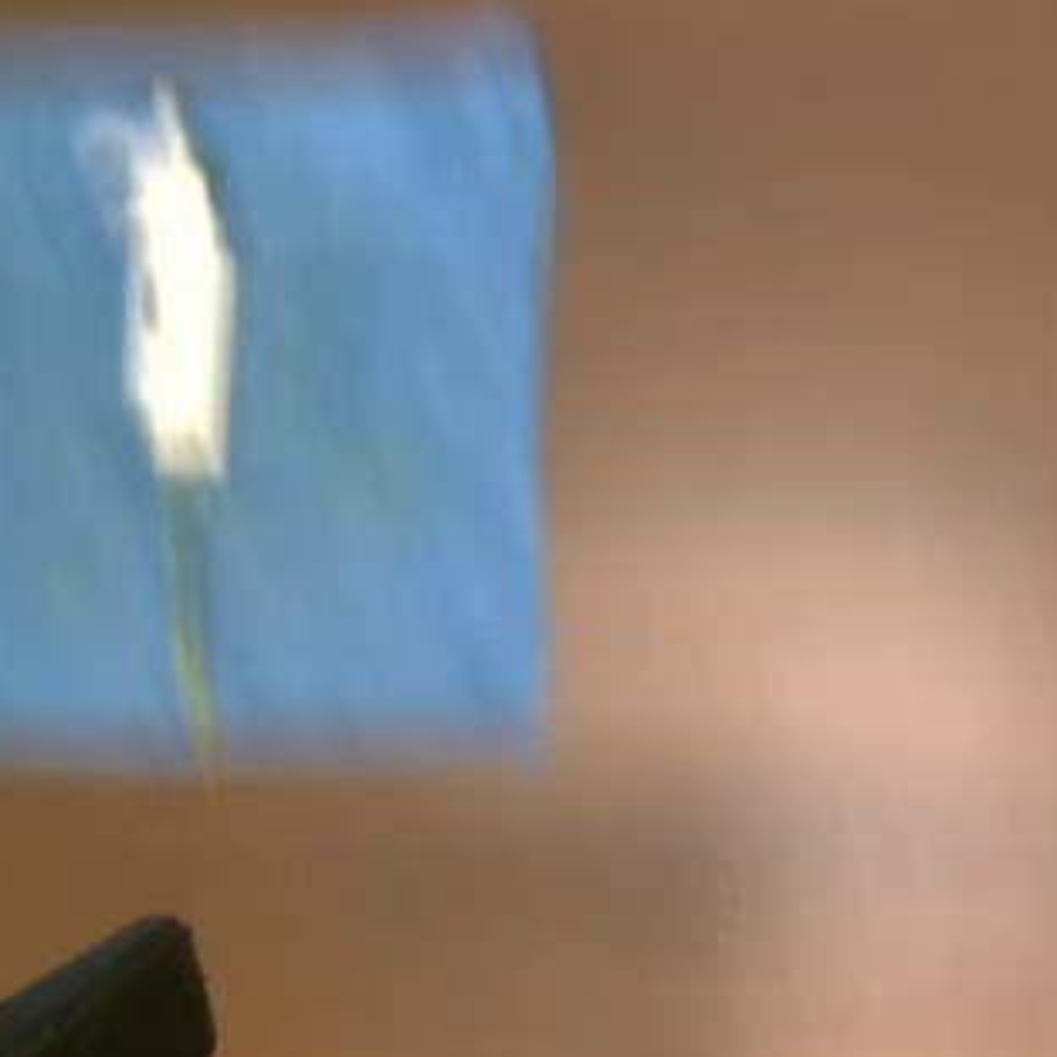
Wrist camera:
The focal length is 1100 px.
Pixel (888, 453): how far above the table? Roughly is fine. approximately 0 centimetres
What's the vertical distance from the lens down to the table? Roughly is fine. approximately 48 centimetres
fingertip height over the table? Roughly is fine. approximately 38 centimetres
